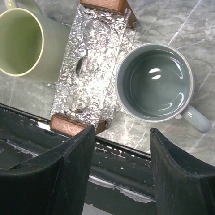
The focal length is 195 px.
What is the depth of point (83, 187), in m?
0.115
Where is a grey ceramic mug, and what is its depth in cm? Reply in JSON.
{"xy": [154, 83], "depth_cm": 29.6}
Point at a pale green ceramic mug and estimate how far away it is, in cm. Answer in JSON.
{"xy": [19, 42], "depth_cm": 31.4}
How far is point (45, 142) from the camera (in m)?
0.366
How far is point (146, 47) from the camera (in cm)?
22.3
